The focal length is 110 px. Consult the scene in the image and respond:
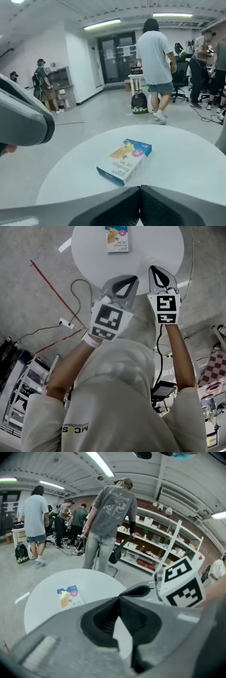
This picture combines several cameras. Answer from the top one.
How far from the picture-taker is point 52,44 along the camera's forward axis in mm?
3585

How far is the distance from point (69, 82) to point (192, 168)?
4.09 m

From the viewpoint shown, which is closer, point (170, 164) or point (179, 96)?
point (170, 164)

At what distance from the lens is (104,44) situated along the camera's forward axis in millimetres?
5198

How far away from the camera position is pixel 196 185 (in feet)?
0.53

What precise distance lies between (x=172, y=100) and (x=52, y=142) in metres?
2.89

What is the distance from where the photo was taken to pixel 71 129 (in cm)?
230.2

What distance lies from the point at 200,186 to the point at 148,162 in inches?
5.47

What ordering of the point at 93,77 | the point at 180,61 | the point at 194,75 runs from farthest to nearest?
the point at 93,77, the point at 180,61, the point at 194,75

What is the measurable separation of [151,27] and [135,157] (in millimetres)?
1891

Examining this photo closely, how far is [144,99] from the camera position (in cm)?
226.2

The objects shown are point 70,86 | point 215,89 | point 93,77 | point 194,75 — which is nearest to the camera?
point 215,89

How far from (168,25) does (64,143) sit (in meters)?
5.56

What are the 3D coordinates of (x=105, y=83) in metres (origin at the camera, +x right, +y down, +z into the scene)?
(-0.409, -1.428, 5.762)

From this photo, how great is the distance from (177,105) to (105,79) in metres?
4.06

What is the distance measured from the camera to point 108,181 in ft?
0.79

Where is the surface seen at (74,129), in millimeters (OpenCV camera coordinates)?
(-755, 304, 2270)

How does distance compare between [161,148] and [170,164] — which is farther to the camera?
[161,148]

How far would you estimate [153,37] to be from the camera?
140.0 centimetres

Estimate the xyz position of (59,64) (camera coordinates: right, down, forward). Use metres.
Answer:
(-1.792, -1.614, 3.746)

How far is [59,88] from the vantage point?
3835mm

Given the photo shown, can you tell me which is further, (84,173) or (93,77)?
(93,77)

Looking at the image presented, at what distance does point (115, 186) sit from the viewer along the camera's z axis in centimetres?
22.3
